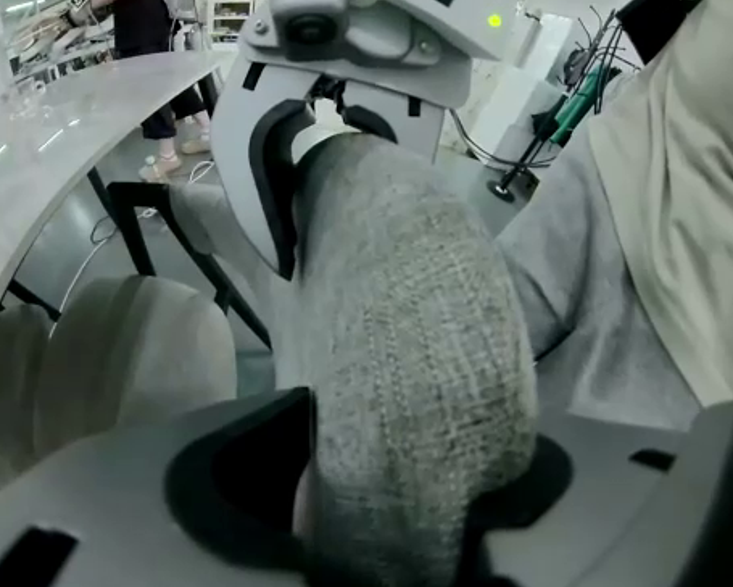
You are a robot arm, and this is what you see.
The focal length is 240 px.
the surface at (495, 115) or the surface at (247, 124) in front: The surface at (247, 124)
the surface at (245, 110) range from camera: 11 cm
the surface at (540, 150) depth value: 171 cm
the surface at (242, 100) camera range: 11 cm
the surface at (508, 144) camera distance: 184 cm
